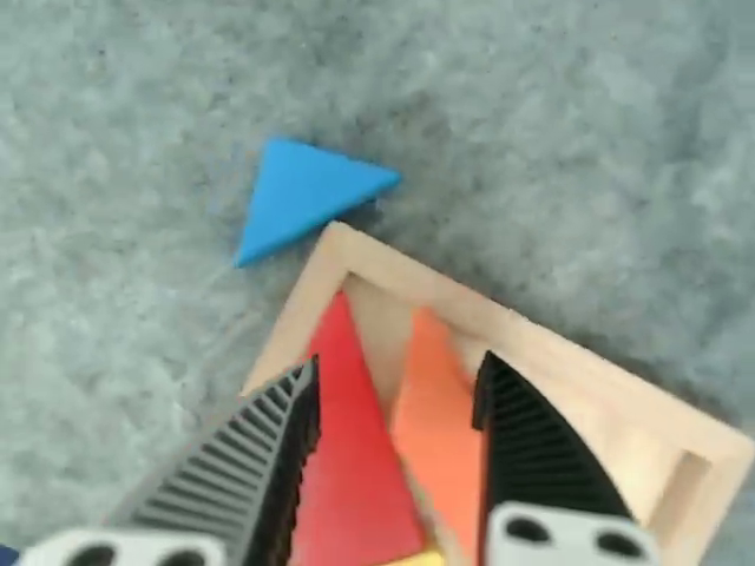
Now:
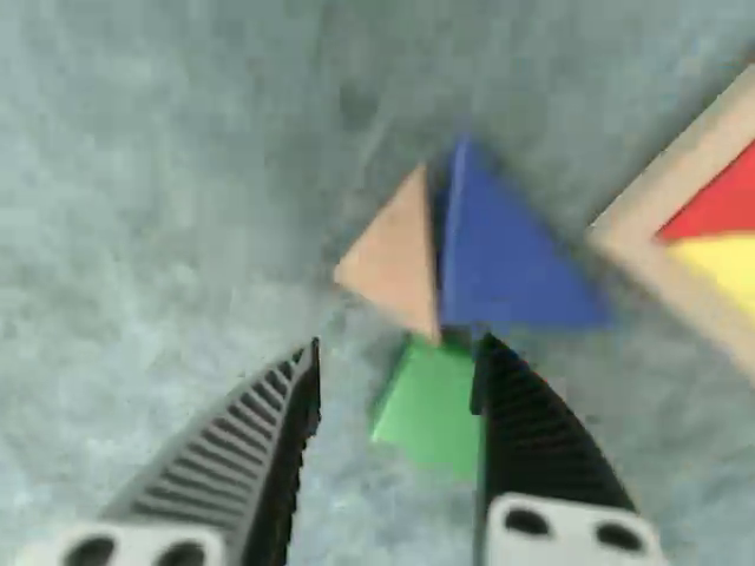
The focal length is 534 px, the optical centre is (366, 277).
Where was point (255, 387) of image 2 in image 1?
on the gripper
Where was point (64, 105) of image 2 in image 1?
out of view
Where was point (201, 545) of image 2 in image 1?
on the gripper
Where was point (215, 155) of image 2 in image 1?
out of view
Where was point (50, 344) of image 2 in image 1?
out of view
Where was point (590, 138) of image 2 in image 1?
[158, 428]
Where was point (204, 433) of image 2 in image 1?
on the gripper
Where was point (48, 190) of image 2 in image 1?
out of view
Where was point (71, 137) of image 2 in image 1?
out of view
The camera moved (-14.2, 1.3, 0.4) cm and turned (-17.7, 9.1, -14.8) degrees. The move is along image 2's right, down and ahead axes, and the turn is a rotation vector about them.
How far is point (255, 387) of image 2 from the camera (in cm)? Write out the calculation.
In image 1: it moves with the camera, so can't triangulate
Depth ≈ 10.8 cm
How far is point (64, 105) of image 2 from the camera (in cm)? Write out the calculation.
In image 1: out of view, so can't triangulate
Depth ≈ 13.5 cm
